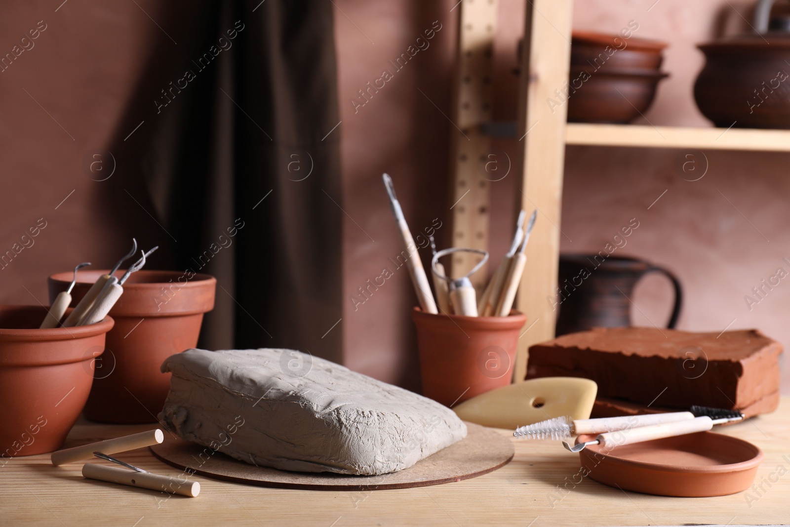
(1) Distance between the terracotta pot with tools at pixel (142, 339) and the block of gray clay at pixel (301, 412) please
In centimetres, please. A rough figure will do.
Solution: approximately 19 centimeters
(2) How far does the camera sit from the terracotta pot with tools at pixel (142, 339)? In centimetres, please. A rough figure will do.
Solution: approximately 91 centimeters
(3) camera to point (682, 371) distance pls
In centimetres, please. A rough figure will do.
Solution: approximately 94 centimeters
(4) Along the viewing direction, how far away is the block of gray clay? In centimetres, please. A rough figure will do.
Solution: approximately 79 centimeters
(5) Which has the larger distance to the camera, the wooden handled tool at pixel (651, 433) or point (775, 138)?
Solution: point (775, 138)
(6) Of the two, the clay modeling tool at pixel (593, 424) and point (632, 133), which is closest to the camera?
Solution: the clay modeling tool at pixel (593, 424)
(7) Compute the depth of point (0, 62) in camera coordinates. In centimetres, please. A rough figure will do.
Solution: approximately 116 centimeters
